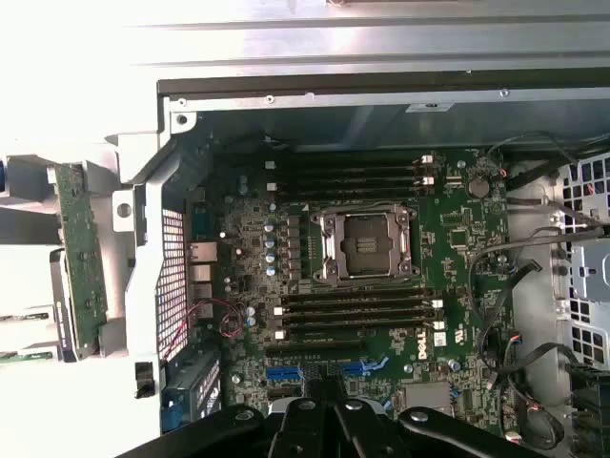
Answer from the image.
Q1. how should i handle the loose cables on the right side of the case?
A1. move them gently, don't yank

Q2. Say which is nearer to the lens: pixel <442, 27> or pixel <61, 304>.
A2. It looks like pixel <61, 304> is nearer.

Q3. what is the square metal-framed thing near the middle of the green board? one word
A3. socket

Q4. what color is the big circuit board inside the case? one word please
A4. green

Q5. Can you measure pixel <197, 190> to the ram at <80, 259>?
A5. Approximately 4.4 inches.

Q6. Pixel <442, 27> is how far from pixel <61, 304>?
A6. About 17.5 inches, straight-line.

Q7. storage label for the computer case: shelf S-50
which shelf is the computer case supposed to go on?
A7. the computer case goes on shelf S-50.

Q8. The ram at <80, 259> closer than 5 inches to the lens?
A8. no

